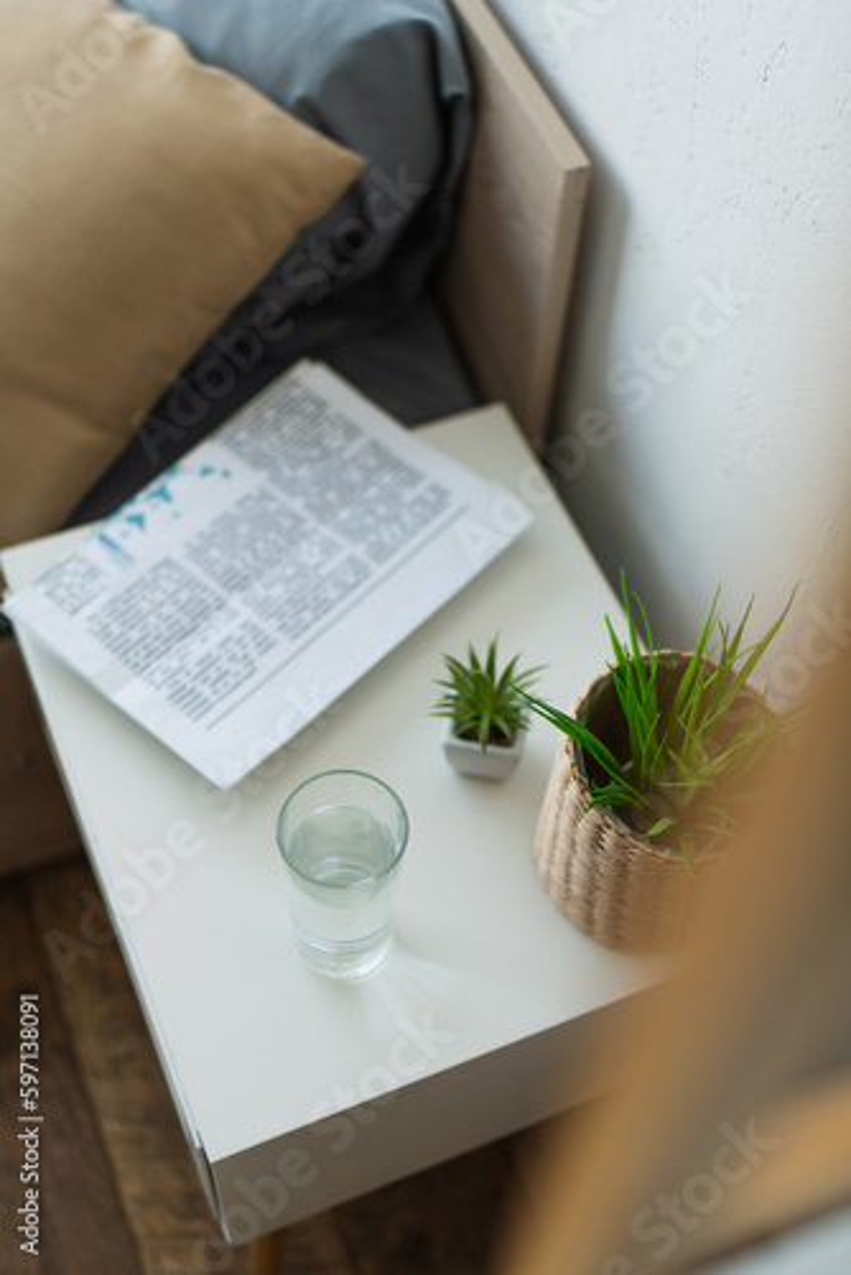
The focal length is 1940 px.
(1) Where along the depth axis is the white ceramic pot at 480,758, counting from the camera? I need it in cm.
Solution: Roughly 120.9 cm from the viewpoint.
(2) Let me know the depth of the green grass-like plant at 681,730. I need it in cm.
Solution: About 111.4 cm from the camera.
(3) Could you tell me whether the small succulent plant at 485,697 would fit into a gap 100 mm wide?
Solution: Yes.
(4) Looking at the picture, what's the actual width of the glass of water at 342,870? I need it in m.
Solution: I'd say 0.068 m.
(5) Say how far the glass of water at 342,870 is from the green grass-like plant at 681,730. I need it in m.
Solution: About 0.223 m.
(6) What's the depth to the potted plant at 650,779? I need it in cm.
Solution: Depth: 109.0 cm.
